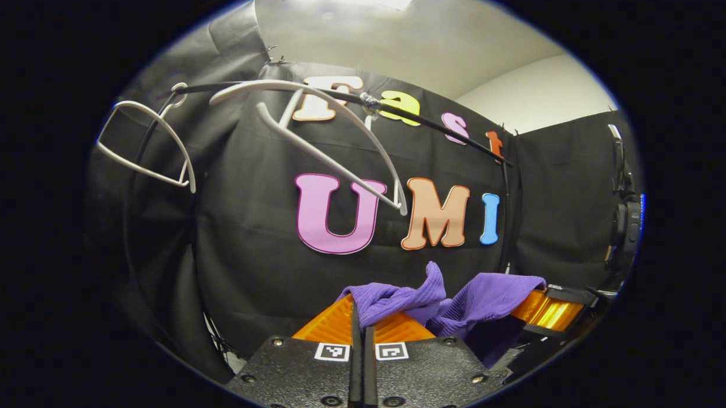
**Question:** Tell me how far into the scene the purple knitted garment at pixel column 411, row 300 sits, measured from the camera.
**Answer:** About 0.108 m.

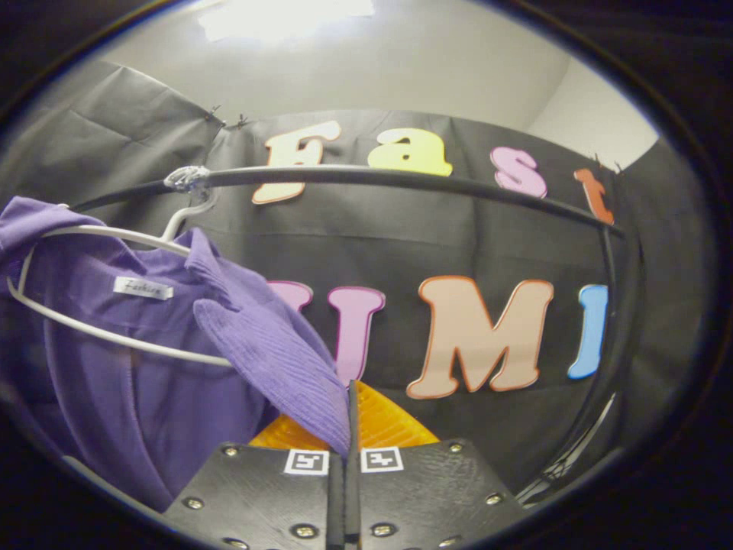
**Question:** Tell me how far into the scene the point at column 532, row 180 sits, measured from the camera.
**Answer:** About 0.591 m.

